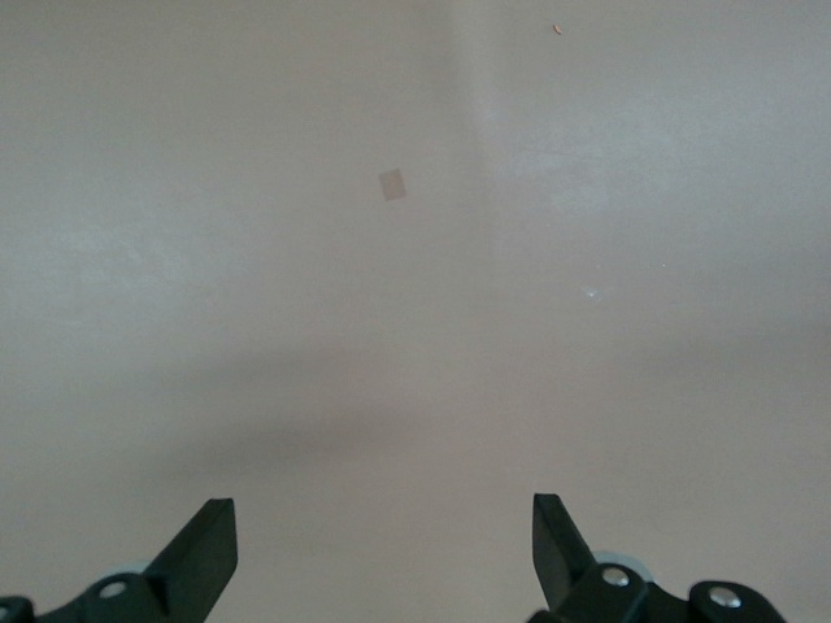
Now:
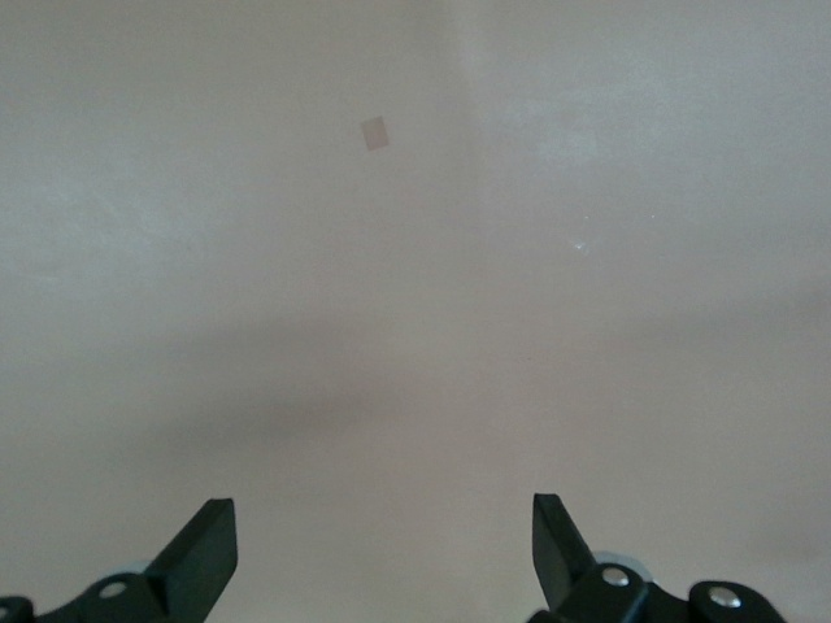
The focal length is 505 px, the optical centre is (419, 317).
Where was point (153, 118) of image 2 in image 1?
[180, 170]
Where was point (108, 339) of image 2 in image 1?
[126, 382]
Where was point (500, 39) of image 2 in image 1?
[513, 97]
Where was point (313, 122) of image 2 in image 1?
[333, 174]
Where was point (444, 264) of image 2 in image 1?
[459, 310]
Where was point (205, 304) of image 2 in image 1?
[223, 348]
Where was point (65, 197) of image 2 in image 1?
[92, 244]
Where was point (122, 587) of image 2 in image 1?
on the gripper
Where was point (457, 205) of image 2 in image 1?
[472, 254]
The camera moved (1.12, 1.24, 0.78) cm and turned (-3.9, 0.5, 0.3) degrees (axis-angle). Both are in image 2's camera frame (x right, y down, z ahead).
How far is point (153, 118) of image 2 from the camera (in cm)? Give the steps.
Same point in image 1: (180, 170)
Lens distortion: small
Without the rotation = (180, 170) rotated by (3.9, -0.5, -0.3) degrees = (168, 132)
Parallax in x = 168 - 153 = 15 px
Pixels from centre = 168 - 419 = -251 px
Depth = (focal length · move right - pixels from centre · move ahead) / parallax = (505 · 1.12 - (-251) · 0.78) / 15 = (565.6 - (-195.78)) / 15 = 761.38 / 15 = 50.8 cm
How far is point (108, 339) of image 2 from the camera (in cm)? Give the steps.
Same point in image 1: (126, 382)
Lens distortion: small
Without the rotation = (126, 382) rotated by (3.9, -0.5, -0.3) degrees = (122, 349)
Parallax in x = 122 - 108 = 14 px
Pixels from centre = 122 - 419 = -297 px
Depth = (focal length · move right - pixels from centre · move ahead) / parallax = (505 · 1.12 - (-297) · 0.78) / 14 = (565.6 - (-231.66)) / 14 = 797.26 / 14 = 56.9 cm
